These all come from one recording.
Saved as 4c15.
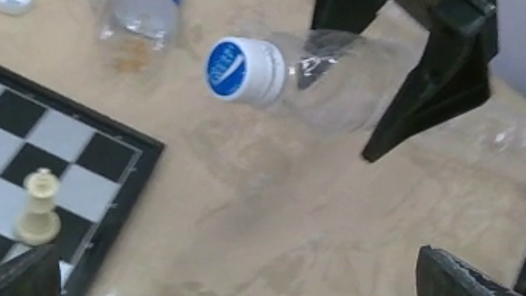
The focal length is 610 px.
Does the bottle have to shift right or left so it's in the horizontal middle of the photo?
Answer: right
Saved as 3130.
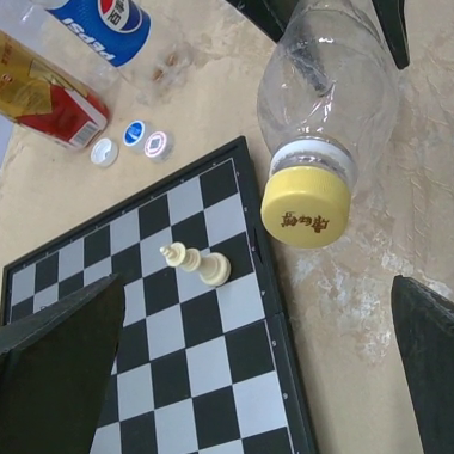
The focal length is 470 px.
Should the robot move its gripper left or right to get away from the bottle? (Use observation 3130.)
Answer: left
